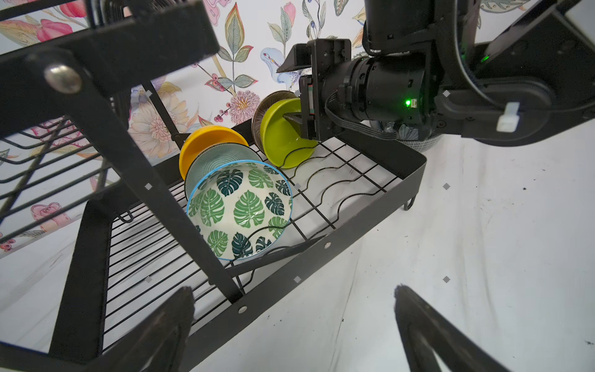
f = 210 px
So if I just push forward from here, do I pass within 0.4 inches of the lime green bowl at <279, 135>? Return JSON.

{"answer": false}

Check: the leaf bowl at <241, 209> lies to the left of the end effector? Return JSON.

{"answer": true}

